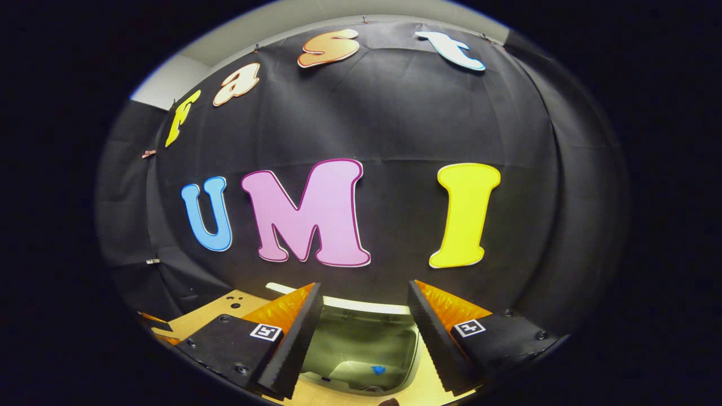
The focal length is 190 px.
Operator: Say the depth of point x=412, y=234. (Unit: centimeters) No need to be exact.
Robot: 41
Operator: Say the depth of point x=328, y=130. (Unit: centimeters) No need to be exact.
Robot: 38
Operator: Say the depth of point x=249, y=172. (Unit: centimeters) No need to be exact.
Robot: 43
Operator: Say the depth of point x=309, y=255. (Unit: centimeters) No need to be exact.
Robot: 47
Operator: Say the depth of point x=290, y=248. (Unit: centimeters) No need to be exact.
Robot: 47
